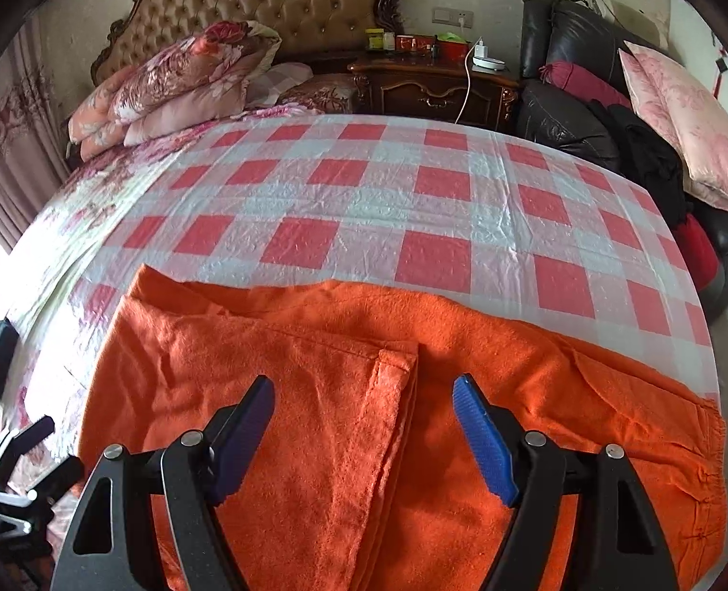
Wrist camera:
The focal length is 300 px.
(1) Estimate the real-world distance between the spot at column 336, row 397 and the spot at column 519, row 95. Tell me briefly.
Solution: Best guess: 43.1 inches.
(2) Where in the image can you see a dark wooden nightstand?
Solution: column 431, row 83
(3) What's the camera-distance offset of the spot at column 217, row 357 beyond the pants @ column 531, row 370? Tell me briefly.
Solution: Estimated 0.9 inches.
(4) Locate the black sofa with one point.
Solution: column 569, row 107
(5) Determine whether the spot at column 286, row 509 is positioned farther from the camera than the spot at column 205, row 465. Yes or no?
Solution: Yes
